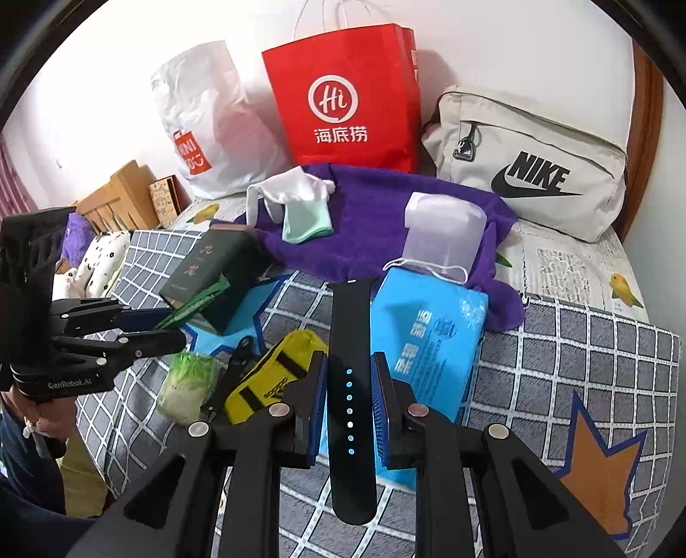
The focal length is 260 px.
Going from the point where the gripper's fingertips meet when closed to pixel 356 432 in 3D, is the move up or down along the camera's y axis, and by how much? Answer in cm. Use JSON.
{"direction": "down", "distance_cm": 2.3}

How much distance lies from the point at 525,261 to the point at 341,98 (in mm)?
351

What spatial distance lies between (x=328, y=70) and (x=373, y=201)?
0.226 m

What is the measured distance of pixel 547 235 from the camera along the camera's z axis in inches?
11.68

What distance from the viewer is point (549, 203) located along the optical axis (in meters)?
0.279

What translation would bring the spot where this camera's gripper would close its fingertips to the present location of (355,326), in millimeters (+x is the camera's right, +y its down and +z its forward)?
(2, -20, 3)

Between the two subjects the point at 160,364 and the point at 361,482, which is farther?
the point at 160,364

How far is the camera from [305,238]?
338 mm

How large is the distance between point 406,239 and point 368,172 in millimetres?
172

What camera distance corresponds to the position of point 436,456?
58mm

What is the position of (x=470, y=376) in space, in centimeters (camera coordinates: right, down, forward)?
(10.5, 7.2, 20.2)

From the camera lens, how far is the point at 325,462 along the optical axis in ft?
0.578

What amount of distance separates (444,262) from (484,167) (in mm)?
171

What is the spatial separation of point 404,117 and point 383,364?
36.6cm

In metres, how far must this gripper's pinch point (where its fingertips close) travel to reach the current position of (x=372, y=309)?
0.076

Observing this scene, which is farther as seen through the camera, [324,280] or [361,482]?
[324,280]

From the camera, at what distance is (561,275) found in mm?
253

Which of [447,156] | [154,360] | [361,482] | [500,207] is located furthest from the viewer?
[447,156]

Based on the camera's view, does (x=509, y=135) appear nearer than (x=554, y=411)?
No

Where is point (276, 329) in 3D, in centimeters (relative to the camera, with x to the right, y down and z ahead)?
(-7.5, 3.8, 26.7)

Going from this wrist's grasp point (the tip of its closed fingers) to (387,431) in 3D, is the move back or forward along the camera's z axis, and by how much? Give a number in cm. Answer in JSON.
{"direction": "back", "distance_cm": 5.5}

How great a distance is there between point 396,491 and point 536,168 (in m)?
0.403

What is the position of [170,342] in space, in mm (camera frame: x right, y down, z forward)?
(-125, 35, 153)

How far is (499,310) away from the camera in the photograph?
0.221 meters

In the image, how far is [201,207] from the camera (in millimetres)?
495

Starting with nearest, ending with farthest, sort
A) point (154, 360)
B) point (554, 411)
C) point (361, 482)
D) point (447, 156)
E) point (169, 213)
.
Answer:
point (361, 482), point (554, 411), point (154, 360), point (447, 156), point (169, 213)

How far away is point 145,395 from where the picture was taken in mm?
226
